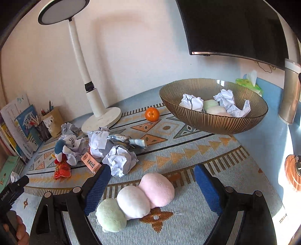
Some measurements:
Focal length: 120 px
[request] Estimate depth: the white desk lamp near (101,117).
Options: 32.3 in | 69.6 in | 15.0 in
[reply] 15.0 in
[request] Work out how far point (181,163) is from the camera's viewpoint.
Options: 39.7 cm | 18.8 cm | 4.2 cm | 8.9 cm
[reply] 18.8 cm
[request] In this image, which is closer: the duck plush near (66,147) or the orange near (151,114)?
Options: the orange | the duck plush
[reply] the duck plush
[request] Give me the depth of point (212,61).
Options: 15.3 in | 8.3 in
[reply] 15.3 in
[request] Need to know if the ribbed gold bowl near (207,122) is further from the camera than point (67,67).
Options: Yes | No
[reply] No
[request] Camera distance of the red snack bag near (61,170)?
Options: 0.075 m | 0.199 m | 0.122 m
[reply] 0.199 m
